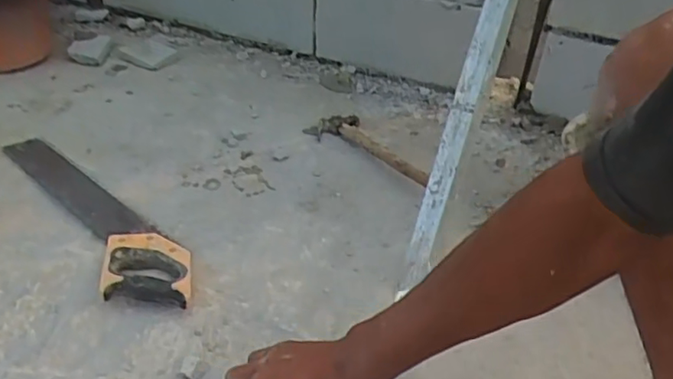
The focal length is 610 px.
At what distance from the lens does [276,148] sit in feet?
3.558

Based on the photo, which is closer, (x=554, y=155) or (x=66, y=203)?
(x=66, y=203)

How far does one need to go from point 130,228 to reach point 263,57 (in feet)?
2.016

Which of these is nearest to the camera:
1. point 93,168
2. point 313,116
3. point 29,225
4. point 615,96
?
point 615,96

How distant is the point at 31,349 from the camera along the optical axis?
0.729 metres

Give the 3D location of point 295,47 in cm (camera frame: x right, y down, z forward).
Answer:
(-9.6, -33.1, 142.2)

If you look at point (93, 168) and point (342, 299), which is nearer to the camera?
point (342, 299)

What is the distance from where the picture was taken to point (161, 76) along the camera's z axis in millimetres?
1263

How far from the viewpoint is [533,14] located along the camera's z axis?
1186 millimetres

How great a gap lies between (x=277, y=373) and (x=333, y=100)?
0.819 meters

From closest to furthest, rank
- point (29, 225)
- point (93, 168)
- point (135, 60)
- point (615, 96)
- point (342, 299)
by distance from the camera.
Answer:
point (615, 96), point (342, 299), point (29, 225), point (93, 168), point (135, 60)

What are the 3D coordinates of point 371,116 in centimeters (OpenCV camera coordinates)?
(6.8, -14.2, 118.9)

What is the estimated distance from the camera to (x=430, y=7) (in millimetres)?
1205

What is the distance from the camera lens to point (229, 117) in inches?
45.35

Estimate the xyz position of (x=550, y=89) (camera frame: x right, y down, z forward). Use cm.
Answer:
(41.8, -19.4, 118.8)

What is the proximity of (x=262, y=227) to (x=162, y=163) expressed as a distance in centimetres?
24.2

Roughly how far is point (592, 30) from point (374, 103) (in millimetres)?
426

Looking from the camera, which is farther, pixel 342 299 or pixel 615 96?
pixel 342 299

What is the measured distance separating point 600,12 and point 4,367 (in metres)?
1.052

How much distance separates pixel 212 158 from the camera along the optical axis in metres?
1.045

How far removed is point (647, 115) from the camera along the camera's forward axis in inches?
11.86

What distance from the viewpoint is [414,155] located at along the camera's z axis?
1.092 metres

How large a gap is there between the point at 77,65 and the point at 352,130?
635 mm
